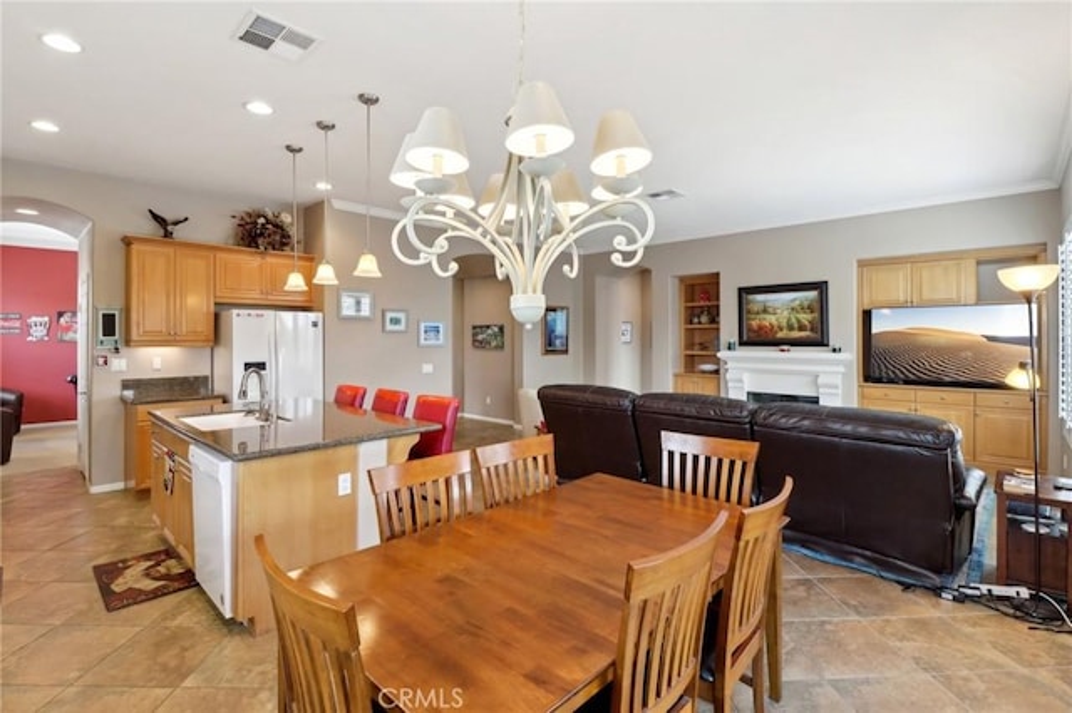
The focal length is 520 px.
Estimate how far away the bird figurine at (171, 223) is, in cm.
492.2
